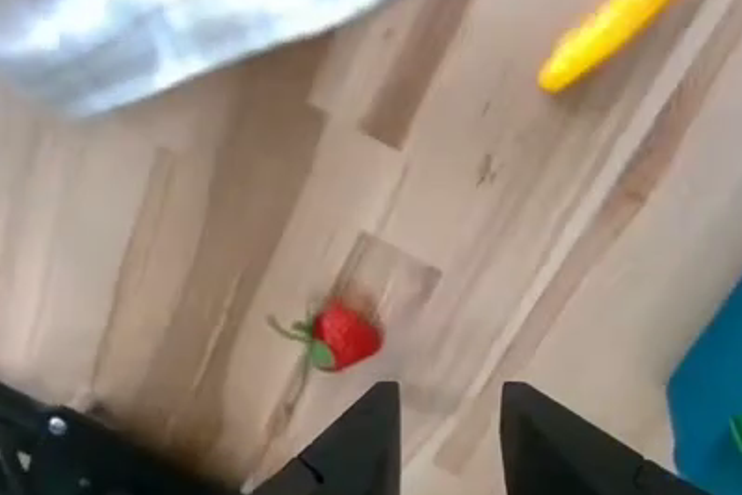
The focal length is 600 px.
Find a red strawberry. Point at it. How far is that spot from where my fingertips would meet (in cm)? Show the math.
Where the fingertips would meet: at (461, 414), depth ≈ 11.0 cm
Red strawberry: at (337, 334), depth ≈ 27.3 cm
Ahead = object depth − fingertip depth = 27.3 − 11.0 = 16.3 cm
Right of the fingertips ≈ -4.1 cm
Down from the fingertips ≈ -0.8 cm
Total distance = √(ahead² + right² + down²) = √(16.3² + (-4.1)² + (-0.8)²) = 16.8 cm
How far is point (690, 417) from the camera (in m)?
0.248
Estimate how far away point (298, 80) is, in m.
0.259
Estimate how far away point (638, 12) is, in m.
0.222
